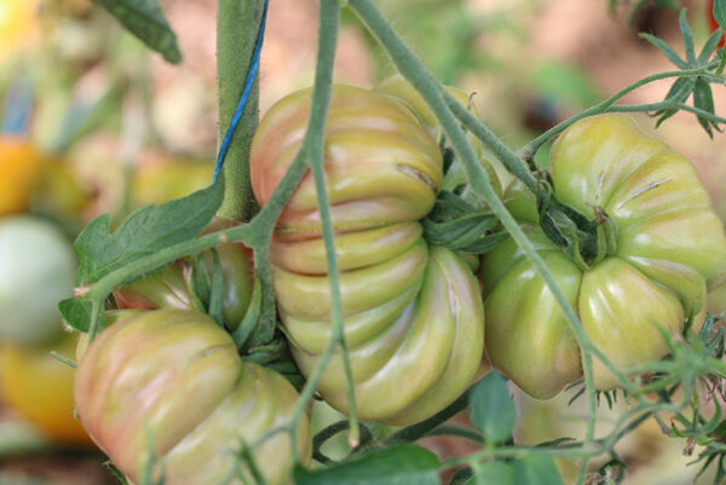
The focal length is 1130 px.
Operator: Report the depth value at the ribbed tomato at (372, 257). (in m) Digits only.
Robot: 0.349
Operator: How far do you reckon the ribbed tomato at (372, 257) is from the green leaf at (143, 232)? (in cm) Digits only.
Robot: 8.0
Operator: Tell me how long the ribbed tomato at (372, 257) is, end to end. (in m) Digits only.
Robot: 0.109
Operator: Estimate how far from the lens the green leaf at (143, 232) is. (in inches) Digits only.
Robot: 14.7
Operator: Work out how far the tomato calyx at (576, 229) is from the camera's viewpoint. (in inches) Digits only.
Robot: 14.9
